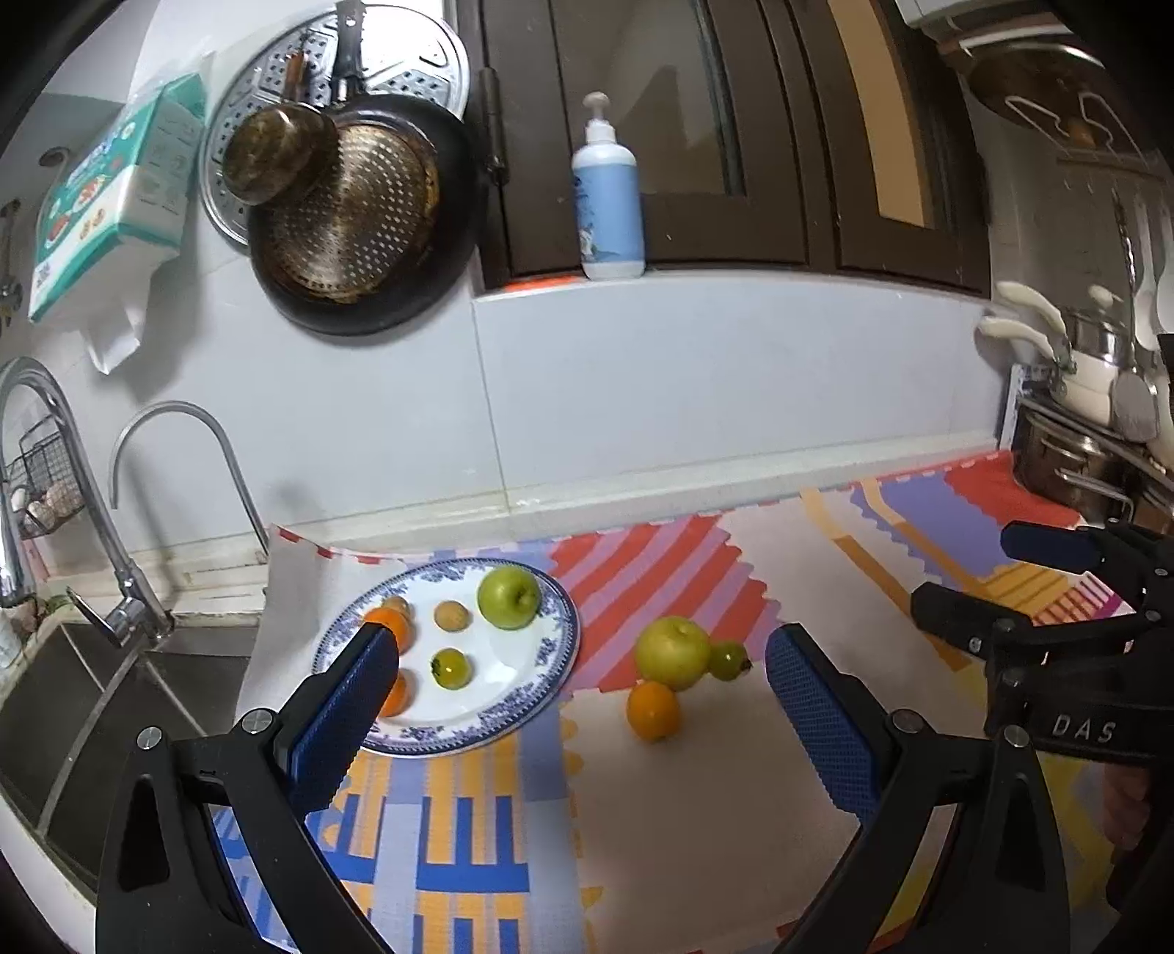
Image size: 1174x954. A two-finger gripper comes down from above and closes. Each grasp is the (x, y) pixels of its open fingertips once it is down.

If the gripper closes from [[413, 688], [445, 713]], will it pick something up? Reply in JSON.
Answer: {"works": false, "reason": "misses"}

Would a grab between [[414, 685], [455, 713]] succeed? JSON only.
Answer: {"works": false, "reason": "misses"}

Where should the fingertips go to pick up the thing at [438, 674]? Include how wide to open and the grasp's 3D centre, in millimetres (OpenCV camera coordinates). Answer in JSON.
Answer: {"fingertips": [[437, 713], [467, 646]], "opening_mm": 66, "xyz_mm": [-92, 129, 297]}

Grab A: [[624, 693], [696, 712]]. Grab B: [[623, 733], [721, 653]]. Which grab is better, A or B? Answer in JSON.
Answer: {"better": "A", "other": "blocked"}

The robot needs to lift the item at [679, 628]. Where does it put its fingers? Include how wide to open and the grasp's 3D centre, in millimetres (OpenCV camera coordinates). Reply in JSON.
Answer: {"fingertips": [[621, 661], [714, 693]], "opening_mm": 67, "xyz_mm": [54, 114, 270]}

